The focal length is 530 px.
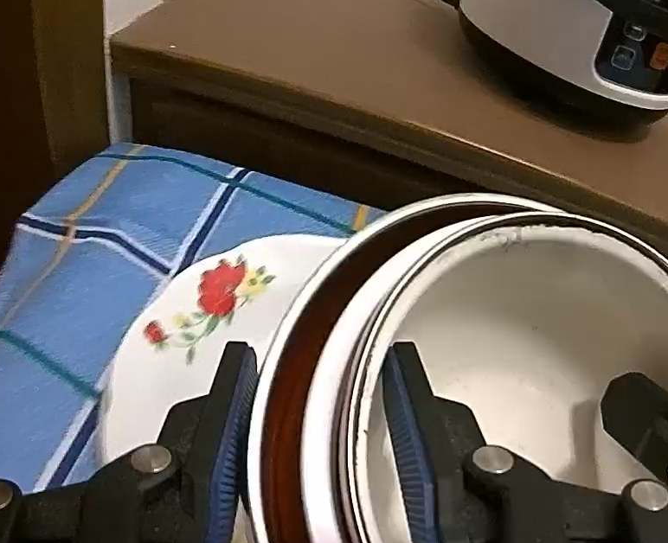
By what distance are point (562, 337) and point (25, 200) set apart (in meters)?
0.386

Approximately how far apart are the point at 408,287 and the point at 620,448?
0.299ft

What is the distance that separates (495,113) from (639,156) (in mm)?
132

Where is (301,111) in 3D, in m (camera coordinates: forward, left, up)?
(0.339, 0.021, 0.104)

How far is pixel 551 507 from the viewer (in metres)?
0.069

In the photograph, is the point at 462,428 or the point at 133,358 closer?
the point at 462,428

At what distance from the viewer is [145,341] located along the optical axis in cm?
19.8

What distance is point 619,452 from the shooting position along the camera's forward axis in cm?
13.4

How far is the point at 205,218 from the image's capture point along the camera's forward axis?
0.962ft

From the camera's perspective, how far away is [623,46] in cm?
30.9

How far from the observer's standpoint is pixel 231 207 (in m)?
0.303

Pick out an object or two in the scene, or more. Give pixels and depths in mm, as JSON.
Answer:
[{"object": "stacked bowls", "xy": [527, 317], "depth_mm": 135}, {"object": "flowered plate", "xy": [207, 309], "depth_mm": 222}]

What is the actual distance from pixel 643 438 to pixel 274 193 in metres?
0.252

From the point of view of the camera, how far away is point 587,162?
13.38 inches

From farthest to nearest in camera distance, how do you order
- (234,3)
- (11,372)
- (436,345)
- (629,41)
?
(234,3) → (629,41) → (11,372) → (436,345)

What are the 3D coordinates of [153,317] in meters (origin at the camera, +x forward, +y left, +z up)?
(0.205, 0.072, -0.019)

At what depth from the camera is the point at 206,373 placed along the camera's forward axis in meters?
0.215

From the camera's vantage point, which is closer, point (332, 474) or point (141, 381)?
point (332, 474)
